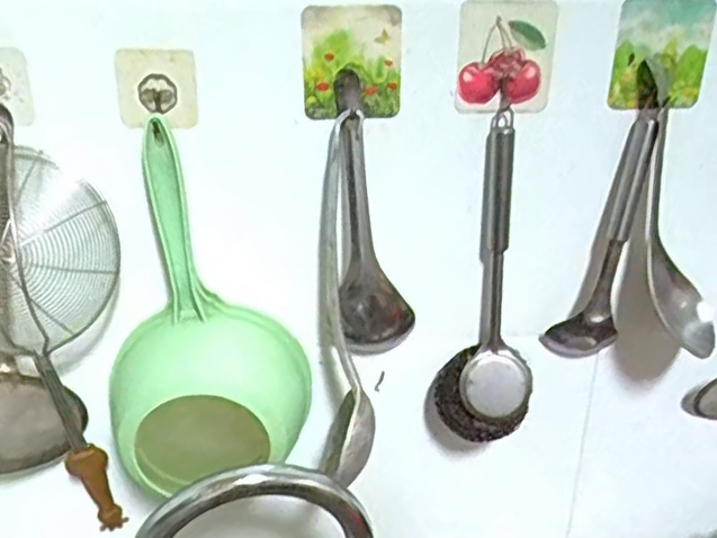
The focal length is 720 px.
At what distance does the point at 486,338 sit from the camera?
647mm

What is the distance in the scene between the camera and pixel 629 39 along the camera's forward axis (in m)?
0.563

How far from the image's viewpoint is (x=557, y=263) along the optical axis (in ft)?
2.277

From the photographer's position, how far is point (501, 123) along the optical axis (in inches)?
22.55

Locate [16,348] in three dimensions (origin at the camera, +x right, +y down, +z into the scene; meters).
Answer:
(-0.267, 0.062, 0.562)

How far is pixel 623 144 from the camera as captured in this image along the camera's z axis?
23.32 inches

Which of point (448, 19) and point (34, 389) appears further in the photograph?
point (34, 389)

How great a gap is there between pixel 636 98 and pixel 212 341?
396mm

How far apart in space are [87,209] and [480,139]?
0.319 m

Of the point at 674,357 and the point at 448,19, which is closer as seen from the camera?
the point at 448,19

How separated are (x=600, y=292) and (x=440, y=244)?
147 mm

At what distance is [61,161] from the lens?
67.4 centimetres

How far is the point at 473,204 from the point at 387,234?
0.388 ft

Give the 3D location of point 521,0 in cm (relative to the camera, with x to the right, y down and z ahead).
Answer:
(12.3, -20.2, 54.1)

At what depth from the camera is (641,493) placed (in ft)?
2.553

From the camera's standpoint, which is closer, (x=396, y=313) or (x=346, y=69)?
(x=346, y=69)

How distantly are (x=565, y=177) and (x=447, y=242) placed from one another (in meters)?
0.123

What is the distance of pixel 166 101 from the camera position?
0.550 metres

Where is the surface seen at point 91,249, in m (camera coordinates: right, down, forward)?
(-0.213, -0.016, 0.573)

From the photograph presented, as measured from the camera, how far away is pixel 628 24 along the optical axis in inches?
21.89

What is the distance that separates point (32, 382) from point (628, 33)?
55.9cm

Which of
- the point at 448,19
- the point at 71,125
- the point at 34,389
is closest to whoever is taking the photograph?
the point at 448,19

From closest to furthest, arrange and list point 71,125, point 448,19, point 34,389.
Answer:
point 448,19
point 34,389
point 71,125
